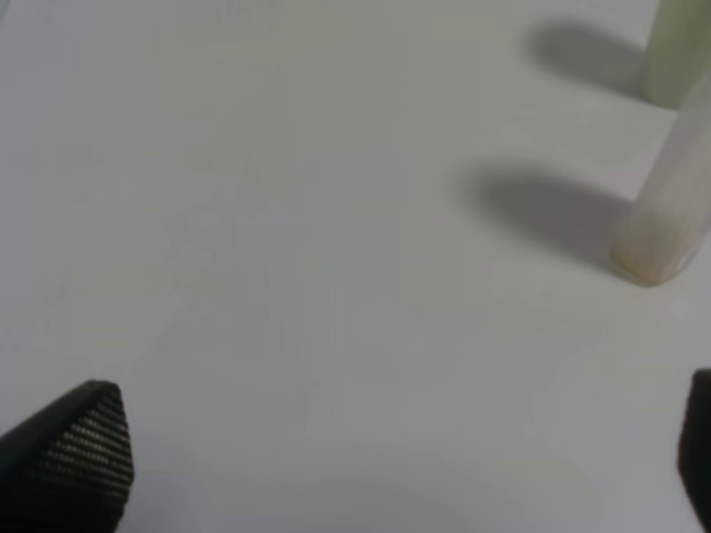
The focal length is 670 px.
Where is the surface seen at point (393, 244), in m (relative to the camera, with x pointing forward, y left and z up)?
(0.391, -0.023, 0.010)

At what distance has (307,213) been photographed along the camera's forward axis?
1.340 ft

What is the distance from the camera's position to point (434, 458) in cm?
30.6

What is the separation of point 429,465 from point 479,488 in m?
0.023

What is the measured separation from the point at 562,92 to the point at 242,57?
0.238 m

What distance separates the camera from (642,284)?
14.59 inches

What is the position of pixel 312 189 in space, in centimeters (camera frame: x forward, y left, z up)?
(42.2, 2.6, 4.6)

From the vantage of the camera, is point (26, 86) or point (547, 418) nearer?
point (547, 418)

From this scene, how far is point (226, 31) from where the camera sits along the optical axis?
0.541m

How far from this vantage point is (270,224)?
40.3cm

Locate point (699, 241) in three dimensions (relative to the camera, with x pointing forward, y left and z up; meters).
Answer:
(0.349, -0.176, 0.011)

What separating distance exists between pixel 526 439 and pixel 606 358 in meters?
0.064

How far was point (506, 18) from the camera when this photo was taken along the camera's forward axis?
54.9 cm

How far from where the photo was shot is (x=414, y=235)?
1.296ft

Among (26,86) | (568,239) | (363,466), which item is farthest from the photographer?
(26,86)

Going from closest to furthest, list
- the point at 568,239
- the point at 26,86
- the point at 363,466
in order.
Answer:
the point at 363,466 < the point at 568,239 < the point at 26,86

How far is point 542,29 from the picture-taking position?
1.761ft

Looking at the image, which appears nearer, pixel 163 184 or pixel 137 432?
pixel 137 432

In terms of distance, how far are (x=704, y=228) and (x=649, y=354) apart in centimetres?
6.8

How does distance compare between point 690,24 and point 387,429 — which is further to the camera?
point 690,24

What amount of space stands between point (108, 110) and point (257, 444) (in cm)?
28.2

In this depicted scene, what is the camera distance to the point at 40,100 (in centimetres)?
48.4

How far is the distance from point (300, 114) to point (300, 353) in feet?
0.645
